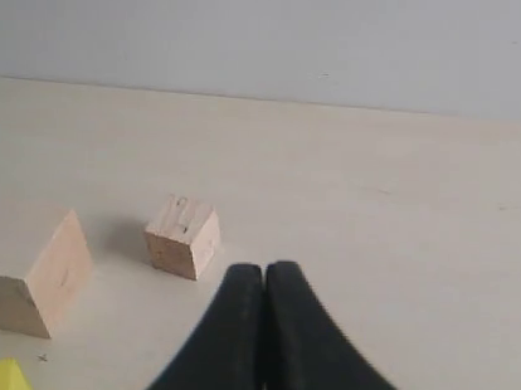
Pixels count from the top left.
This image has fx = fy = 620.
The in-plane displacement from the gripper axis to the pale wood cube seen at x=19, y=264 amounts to 182 millimetres left and 188 millimetres down.
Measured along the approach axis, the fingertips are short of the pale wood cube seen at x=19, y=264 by 320 millimetres.
